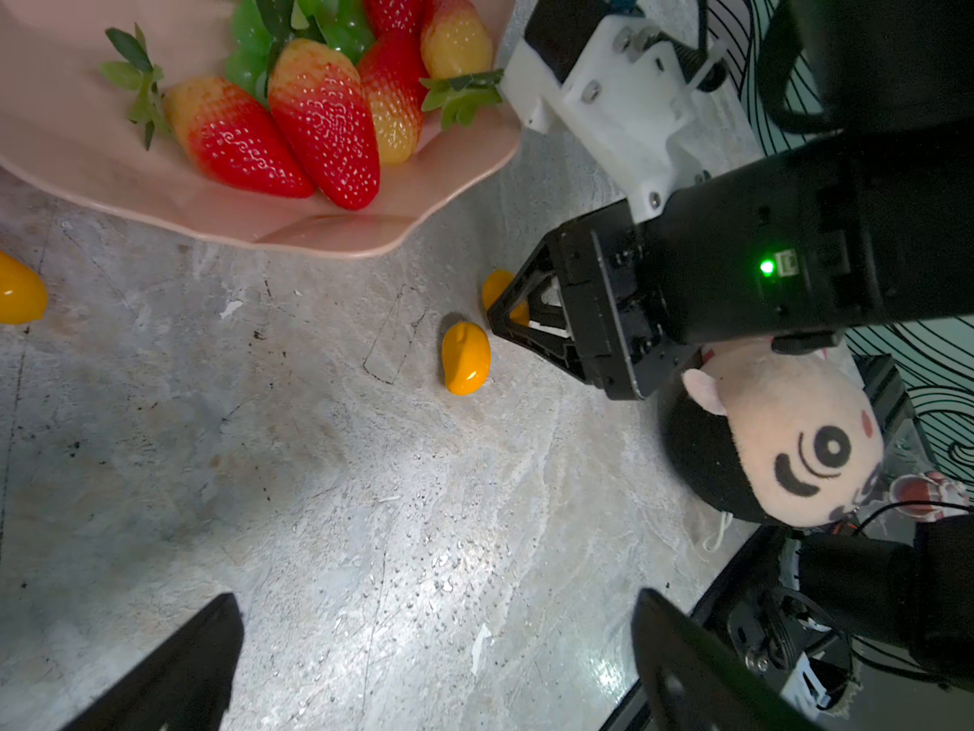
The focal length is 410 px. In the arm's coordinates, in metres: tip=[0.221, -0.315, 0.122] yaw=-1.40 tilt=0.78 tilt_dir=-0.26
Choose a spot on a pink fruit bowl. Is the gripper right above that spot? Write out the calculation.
Pink fruit bowl: pixel (52, 127)
Going straight down, the gripper lands at: (342, 542)
Gap right in the picture ≈ -0.116 m
Gap up in the picture ≈ 0.141 m
Picture right, in the arm's axes = (cos(yaw), sin(yaw)) = (cos(-1.40), sin(-1.40)) = (0.170, -0.985)
Picture up, in the arm's axes = (-sin(yaw), cos(yaw)) = (0.985, 0.170)
Move = gap right · picture right + gap up · picture up = -0.116 · (0.170, -0.985) + 0.141 · (0.985, 0.170) = (0.119, 0.138) m
Goal = tip + move = (0.221, -0.315) + (0.119, 0.138) = (0.340, -0.177) m
Distance to move = √(0.119² + 0.138²) = 0.182 m
Lined up (within 0.02 m)? 0.182 ≥ 0.02, so no
